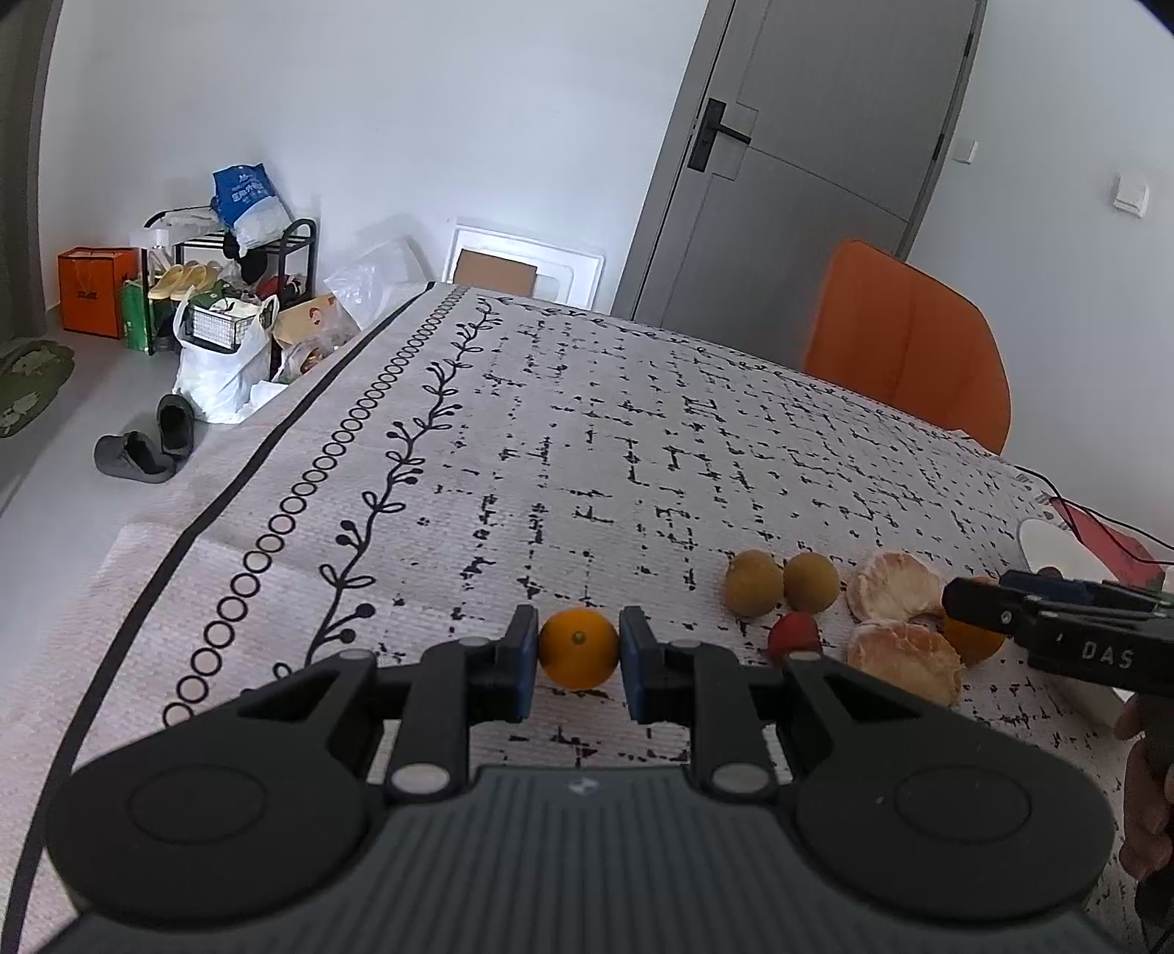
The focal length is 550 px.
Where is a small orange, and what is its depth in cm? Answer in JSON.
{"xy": [577, 641], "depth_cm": 12.8}
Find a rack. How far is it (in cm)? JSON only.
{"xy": [299, 236], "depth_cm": 140.6}
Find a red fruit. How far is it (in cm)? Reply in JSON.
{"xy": [797, 630], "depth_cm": 18.7}
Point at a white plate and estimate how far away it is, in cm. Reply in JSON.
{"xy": [1045, 544], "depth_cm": 29.8}
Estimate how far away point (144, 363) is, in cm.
142.3
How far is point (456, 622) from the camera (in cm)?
17.3
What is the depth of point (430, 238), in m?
1.50
